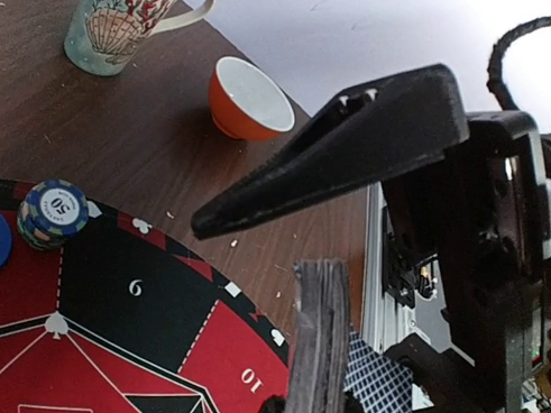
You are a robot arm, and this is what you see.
depth from camera for pixel <457, 113>
Answer:
about 8.8 cm
If you stretched a string from pixel <485, 370> straight to pixel <457, 113>, how long would it be?
Answer:
about 9.0 cm
I'm trying to figure out if pixel <86, 406> or pixel <485, 370> is closer to the camera. Which?
Answer:
pixel <485, 370>
Which is farther out, pixel <426, 213> or pixel <194, 177>?
Answer:
pixel <194, 177>
How far back from the lens is pixel <134, 11>?
Answer:
about 29.1 cm
